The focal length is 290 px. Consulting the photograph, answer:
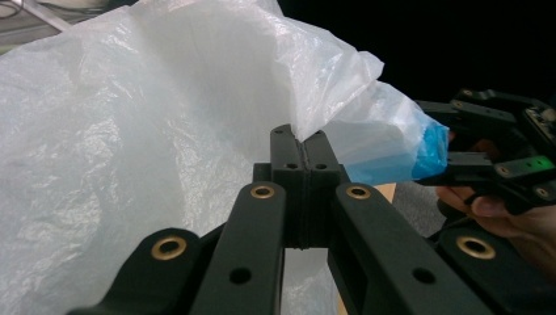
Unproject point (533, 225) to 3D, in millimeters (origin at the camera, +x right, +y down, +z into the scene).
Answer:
(196, 52, 217)

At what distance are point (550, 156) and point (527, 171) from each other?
2.2 centimetres

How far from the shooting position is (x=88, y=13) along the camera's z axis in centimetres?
174.0

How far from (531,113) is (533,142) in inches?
0.82

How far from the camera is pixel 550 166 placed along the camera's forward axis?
0.171 meters

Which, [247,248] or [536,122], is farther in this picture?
[536,122]

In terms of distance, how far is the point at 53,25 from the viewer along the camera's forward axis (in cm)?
154.2

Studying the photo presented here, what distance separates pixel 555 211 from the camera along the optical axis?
0.673ft

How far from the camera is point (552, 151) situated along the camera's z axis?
176 mm

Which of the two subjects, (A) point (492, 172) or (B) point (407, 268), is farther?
(A) point (492, 172)

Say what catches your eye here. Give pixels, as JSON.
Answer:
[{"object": "white film", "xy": [163, 118]}]

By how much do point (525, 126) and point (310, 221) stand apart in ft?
0.633

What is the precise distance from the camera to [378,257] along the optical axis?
0.181 feet

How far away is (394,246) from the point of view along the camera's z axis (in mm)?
57

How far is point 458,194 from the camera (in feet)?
0.755

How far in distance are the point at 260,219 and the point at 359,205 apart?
0.96 inches

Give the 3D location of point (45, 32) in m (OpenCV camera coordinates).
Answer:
(-1.241, -0.669, 1.506)
